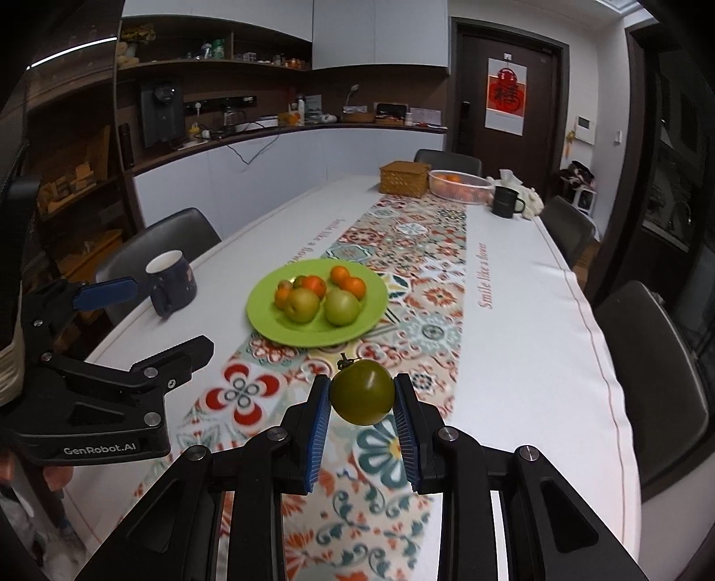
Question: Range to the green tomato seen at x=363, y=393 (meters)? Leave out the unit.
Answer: 0.105

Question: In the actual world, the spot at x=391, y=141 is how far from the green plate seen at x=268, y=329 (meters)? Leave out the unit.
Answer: 1.862

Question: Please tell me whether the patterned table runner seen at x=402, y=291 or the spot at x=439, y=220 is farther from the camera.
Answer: spot at x=439, y=220

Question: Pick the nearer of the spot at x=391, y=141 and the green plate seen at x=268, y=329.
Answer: green plate seen at x=268, y=329

